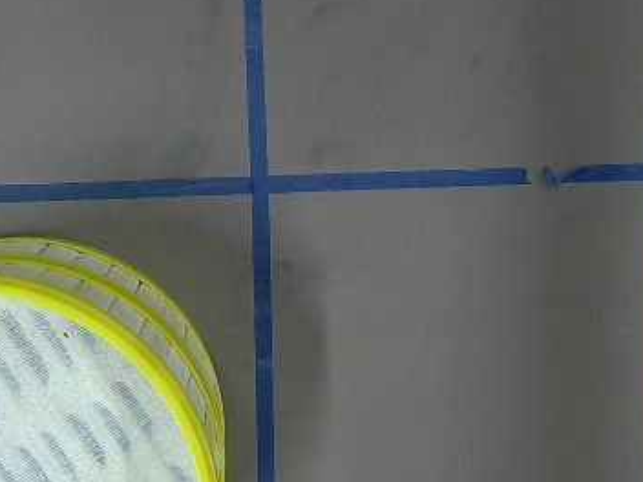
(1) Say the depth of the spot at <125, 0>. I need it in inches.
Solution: roughly 17.8 inches
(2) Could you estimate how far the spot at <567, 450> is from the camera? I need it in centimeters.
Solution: roughly 51.4 centimeters
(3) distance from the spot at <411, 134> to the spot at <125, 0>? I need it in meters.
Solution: roughly 0.175 meters
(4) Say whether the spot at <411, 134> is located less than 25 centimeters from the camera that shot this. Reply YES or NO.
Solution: NO
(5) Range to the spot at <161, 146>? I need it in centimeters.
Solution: roughly 46.4 centimeters
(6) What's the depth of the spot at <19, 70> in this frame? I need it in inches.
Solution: roughly 17.7 inches
